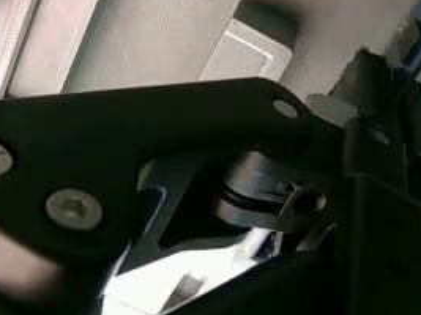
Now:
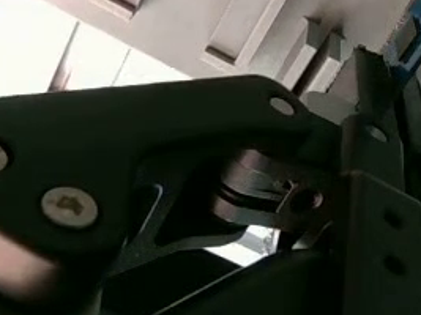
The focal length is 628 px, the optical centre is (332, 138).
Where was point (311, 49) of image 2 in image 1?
hidden
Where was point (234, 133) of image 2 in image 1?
on the gripper
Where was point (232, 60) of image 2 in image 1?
hidden
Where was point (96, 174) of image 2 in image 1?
on the gripper
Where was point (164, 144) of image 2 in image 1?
on the gripper
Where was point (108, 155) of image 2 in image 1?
on the gripper
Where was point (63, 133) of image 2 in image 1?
on the gripper
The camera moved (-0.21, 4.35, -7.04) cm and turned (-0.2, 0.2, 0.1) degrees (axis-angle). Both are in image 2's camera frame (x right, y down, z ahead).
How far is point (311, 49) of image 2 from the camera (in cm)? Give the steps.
In image 1: hidden, so can't triangulate
Estimated depth: about 23.6 cm
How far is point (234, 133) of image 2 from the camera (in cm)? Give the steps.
In image 1: it moves with the camera, so can't triangulate
Estimated depth: about 10.5 cm
